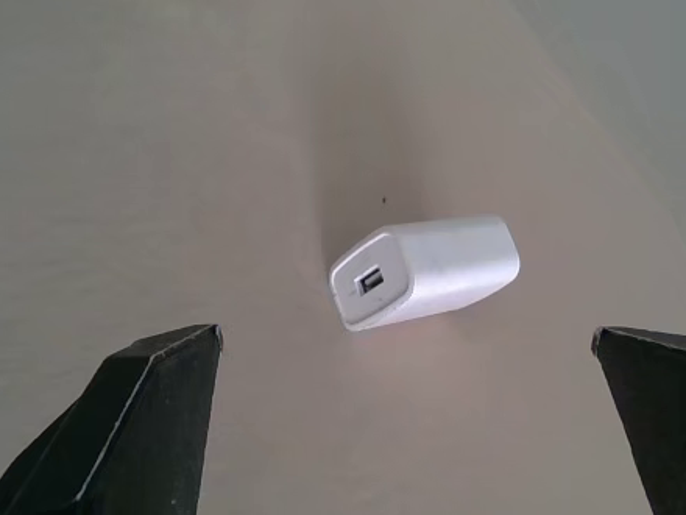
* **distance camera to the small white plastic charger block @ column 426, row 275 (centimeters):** 17.2
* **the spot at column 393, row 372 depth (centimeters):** 20.9
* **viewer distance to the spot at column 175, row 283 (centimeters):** 17.8
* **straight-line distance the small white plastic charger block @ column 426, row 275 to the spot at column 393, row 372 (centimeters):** 5.1
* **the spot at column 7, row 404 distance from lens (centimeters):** 14.1
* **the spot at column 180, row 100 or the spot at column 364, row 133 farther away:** spot at column 364, row 133
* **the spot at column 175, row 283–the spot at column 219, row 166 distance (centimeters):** 4.6
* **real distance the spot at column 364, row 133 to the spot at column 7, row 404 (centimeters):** 16.3
